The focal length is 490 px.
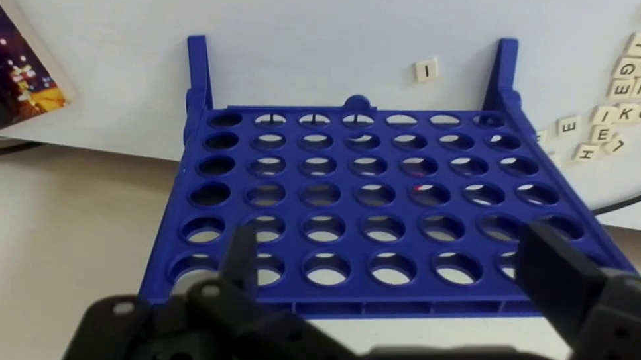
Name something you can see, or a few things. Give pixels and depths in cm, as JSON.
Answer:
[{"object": "blue gameboard", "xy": [348, 204], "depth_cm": 30.3}]

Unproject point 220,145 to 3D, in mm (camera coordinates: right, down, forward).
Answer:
(-76, -26, 363)

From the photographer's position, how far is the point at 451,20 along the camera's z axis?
1.344 feet

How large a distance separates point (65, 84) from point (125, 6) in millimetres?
88

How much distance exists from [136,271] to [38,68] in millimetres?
188

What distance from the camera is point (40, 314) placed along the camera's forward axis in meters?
0.36

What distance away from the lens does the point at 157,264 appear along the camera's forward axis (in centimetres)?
24.8

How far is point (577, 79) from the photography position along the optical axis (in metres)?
0.45

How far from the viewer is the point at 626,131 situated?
48.6 centimetres

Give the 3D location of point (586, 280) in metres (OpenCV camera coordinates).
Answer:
(0.068, 0.026, 0.128)

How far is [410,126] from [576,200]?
0.13m

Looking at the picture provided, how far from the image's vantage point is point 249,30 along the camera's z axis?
402 millimetres

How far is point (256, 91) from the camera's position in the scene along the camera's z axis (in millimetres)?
434

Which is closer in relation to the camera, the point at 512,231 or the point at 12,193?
the point at 512,231

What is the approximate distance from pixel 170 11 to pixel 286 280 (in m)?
0.26

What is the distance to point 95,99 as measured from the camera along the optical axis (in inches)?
16.84

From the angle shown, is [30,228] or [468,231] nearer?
[468,231]

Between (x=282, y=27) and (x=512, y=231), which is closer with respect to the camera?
(x=512, y=231)
